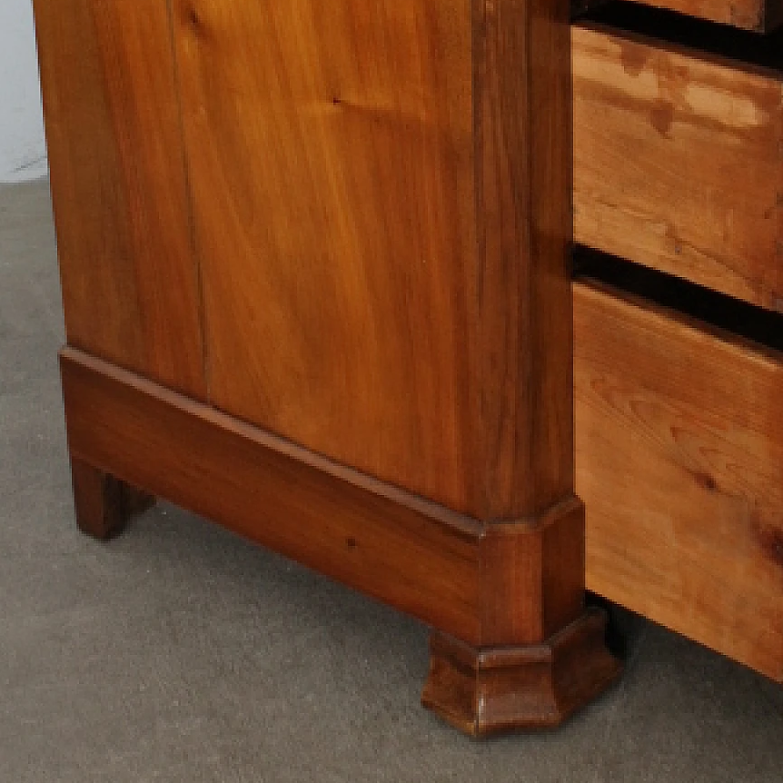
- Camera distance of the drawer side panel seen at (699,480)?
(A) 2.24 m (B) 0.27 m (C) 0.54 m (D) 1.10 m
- (A) 2.24 m
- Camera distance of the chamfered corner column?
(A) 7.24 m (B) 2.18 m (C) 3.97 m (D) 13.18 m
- (B) 2.18 m
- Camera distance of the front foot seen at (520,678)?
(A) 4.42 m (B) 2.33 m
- (B) 2.33 m
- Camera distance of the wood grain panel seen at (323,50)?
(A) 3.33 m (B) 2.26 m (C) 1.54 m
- (B) 2.26 m
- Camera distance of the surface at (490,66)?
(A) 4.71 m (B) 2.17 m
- (B) 2.17 m
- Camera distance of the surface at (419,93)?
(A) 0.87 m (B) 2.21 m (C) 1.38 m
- (B) 2.21 m
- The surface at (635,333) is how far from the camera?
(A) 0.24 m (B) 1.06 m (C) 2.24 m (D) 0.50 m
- (C) 2.24 m
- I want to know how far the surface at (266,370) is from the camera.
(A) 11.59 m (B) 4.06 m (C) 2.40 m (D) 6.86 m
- (C) 2.40 m
